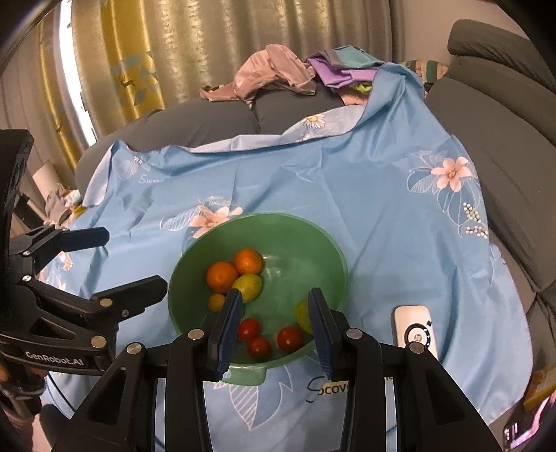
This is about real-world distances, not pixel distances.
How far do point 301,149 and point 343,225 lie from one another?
30.0 centimetres

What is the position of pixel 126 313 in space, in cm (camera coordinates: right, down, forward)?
(-7.9, 3.9, 8.7)

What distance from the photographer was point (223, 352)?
0.069 m

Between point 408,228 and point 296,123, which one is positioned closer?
point 408,228

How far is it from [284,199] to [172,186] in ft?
1.127

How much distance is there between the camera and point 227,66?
0.744 metres

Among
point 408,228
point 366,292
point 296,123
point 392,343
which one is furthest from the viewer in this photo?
point 296,123

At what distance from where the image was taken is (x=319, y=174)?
48.4 cm

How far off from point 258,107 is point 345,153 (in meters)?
0.298

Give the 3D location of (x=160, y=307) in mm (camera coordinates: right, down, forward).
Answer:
(-182, 108, 287)

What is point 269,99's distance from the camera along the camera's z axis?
1.803 feet

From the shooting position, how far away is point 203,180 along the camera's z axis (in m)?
0.536

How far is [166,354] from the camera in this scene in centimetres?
6.4

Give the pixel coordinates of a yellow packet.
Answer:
(542,382)

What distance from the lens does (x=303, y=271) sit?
0.969 ft

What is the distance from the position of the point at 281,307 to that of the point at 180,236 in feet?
0.802

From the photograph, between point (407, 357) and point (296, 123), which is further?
point (296, 123)

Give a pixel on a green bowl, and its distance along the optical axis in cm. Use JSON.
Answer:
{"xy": [264, 219], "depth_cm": 29.6}

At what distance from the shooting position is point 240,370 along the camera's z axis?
153mm
